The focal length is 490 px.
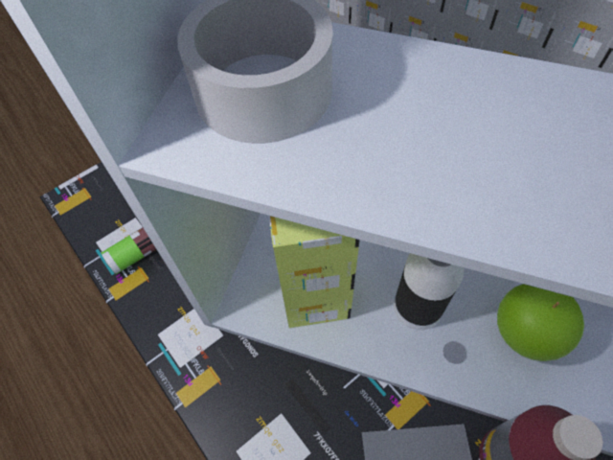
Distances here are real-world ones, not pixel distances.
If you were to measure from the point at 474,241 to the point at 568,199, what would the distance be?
0.215 feet

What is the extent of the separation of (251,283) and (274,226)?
0.206 m

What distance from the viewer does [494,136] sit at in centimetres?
31.6

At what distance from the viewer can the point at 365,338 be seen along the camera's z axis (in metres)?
0.554

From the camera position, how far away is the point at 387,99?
0.336 meters

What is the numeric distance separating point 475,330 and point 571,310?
10.5cm

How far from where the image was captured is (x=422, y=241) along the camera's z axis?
0.913 feet

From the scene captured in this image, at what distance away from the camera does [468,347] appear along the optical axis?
545 millimetres

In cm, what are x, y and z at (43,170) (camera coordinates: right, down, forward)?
(-83.9, -19.1, 155.5)

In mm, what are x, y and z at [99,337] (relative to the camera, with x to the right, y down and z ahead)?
(-538, 280, 1264)

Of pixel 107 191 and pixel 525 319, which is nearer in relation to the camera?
pixel 525 319

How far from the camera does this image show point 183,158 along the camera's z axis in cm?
31.5

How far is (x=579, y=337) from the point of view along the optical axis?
0.489 meters

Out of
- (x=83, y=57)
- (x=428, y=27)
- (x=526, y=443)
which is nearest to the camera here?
(x=83, y=57)

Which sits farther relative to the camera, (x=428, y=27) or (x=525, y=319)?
(x=428, y=27)

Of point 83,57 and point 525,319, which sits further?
point 525,319

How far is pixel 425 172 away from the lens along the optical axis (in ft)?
0.995

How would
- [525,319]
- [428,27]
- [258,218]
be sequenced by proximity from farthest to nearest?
[258,218] → [428,27] → [525,319]

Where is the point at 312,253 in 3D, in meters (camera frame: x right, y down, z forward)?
(0.005, 0.020, 0.414)

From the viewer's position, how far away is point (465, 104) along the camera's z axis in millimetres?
331

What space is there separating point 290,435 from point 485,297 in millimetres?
272

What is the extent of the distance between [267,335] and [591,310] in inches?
14.74

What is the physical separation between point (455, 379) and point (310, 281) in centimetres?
20.5
